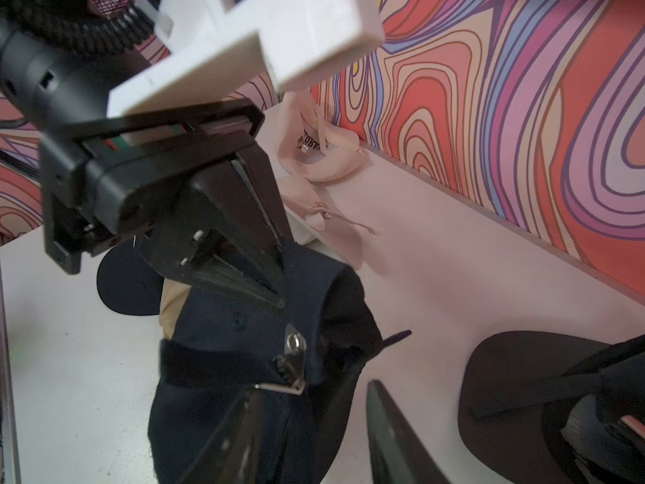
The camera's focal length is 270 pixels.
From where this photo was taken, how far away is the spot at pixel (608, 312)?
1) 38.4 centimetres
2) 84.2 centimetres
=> 1
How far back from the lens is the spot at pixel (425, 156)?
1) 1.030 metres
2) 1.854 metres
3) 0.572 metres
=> 3
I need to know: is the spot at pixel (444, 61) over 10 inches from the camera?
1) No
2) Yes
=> 2
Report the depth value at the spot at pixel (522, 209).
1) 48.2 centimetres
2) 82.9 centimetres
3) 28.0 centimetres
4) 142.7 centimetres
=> 1
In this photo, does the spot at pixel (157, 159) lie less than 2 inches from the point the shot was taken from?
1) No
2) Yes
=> 1
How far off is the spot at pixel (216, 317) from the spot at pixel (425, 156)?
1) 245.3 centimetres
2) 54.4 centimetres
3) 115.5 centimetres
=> 2
